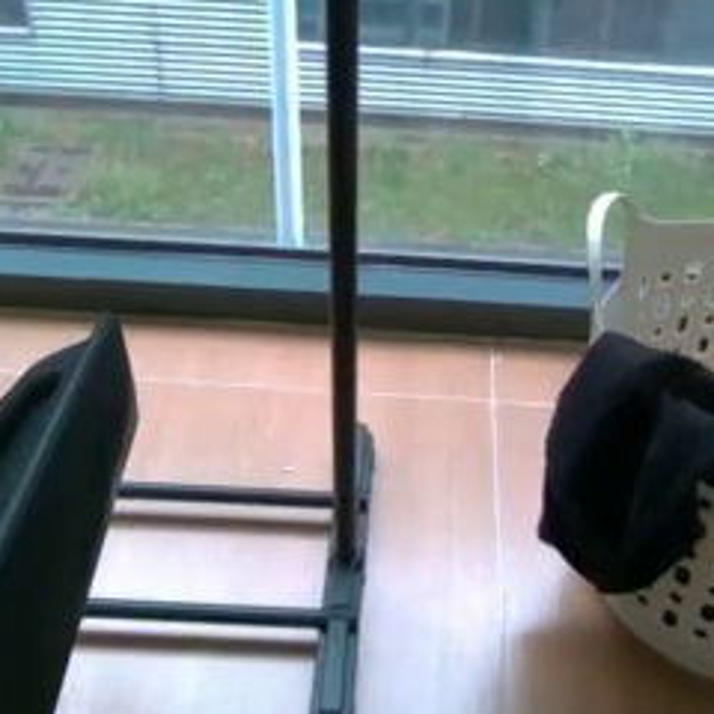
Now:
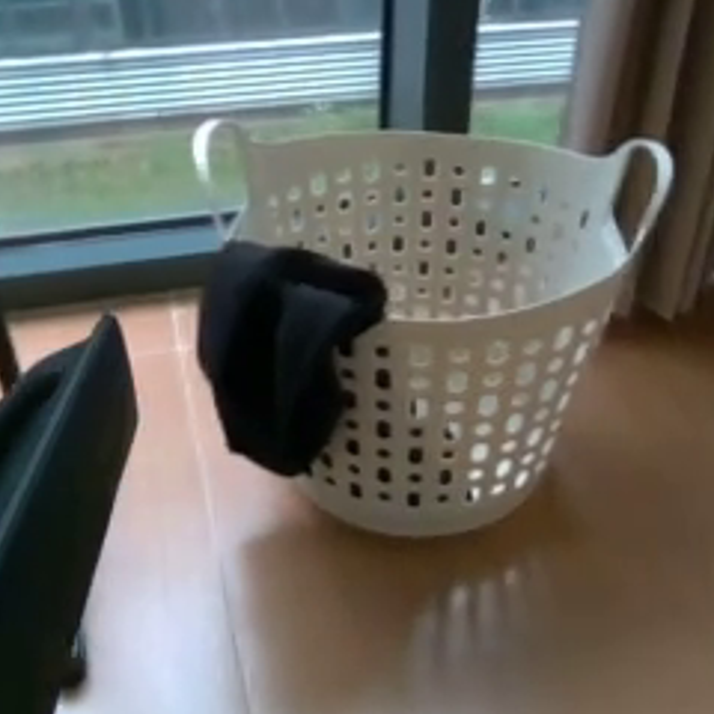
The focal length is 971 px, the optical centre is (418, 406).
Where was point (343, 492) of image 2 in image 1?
[654, 616]
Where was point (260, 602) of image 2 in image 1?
[540, 708]
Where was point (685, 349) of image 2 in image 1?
out of view
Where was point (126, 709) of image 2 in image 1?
out of view
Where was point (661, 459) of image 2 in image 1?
out of view
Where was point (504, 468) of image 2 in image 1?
out of view
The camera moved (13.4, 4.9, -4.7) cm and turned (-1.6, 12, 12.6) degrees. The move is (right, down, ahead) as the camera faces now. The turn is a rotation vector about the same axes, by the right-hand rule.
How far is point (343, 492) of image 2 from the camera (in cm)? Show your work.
Same point in image 1: (654, 616)
Lens distortion: small
With the camera's turn undone = (654, 616) rotated by (1.6, -12, -12.6) degrees = (482, 549)
Disparity in x = 482 − 343 = 139 px
Pixels from centre = 482 − 418 = 64 px
Depth = (focal length × move right − pixels from centre × move ahead) / disparity = (971 × 13.4 − 64 × (-4.7)) / 139 = (13011.4 − (-300.8)) / 139 = 13312.2 / 139 = 95.8 cm
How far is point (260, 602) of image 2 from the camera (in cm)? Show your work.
Same point in image 1: (540, 708)
Lens distortion: small
With the camera's turn undone = (540, 708) rotated by (1.6, -12, -12.6) degrees = (396, 664)
Disparity in x = 396 − 260 = 136 px
Pixels from centre = 396 − 418 = -22 px
Depth = (focal length × move right − pixels from centre × move ahead) / disparity = (971 × 13.4 − (-22) × (-4.7)) / 136 = (13011.4 − 103.4) / 136 = 12908 / 136 = 94.9 cm
